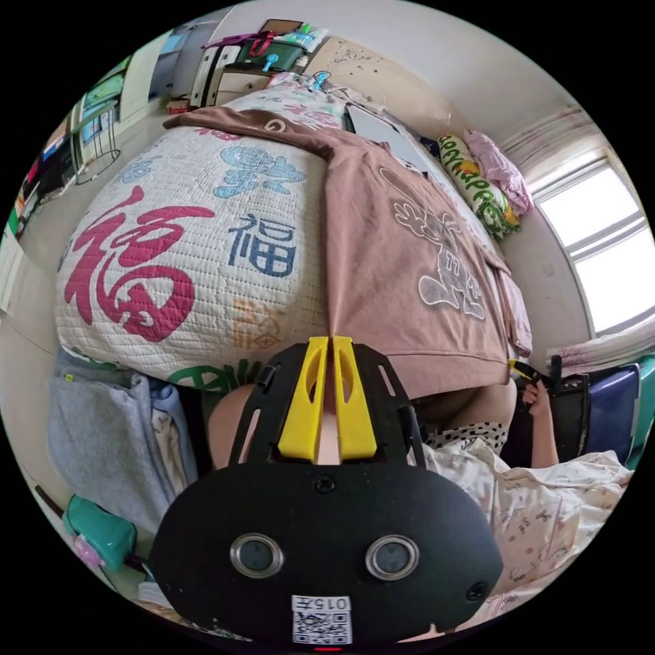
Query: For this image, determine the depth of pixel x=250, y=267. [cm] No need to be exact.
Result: 21
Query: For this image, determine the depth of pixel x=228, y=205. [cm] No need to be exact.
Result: 22
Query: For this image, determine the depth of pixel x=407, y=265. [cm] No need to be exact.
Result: 33
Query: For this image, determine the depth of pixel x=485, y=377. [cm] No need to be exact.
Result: 39
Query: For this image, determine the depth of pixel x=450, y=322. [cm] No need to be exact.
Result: 36
